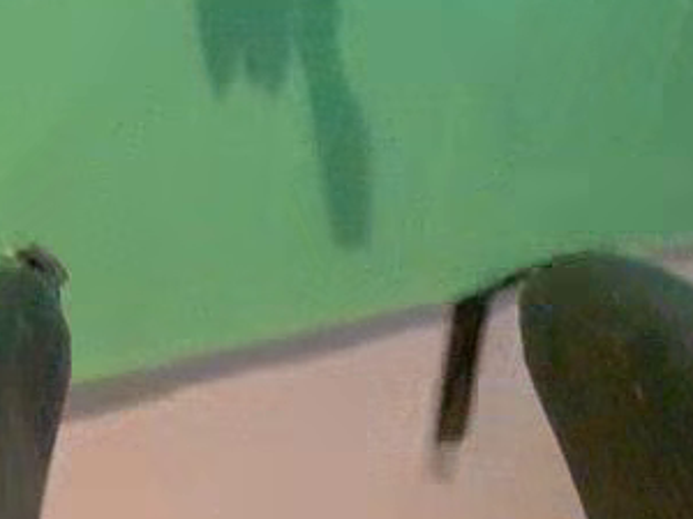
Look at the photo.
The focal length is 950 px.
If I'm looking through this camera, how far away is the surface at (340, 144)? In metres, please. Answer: Its depth is about 0.380 metres.
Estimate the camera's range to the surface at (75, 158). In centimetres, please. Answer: 32.3 centimetres.
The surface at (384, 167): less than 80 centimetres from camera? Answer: Yes
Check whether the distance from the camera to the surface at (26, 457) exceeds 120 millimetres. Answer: No
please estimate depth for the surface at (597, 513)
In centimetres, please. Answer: The surface at (597, 513) sits about 9.2 centimetres away.
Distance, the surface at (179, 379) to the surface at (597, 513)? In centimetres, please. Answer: Somewhere around 33.7 centimetres.
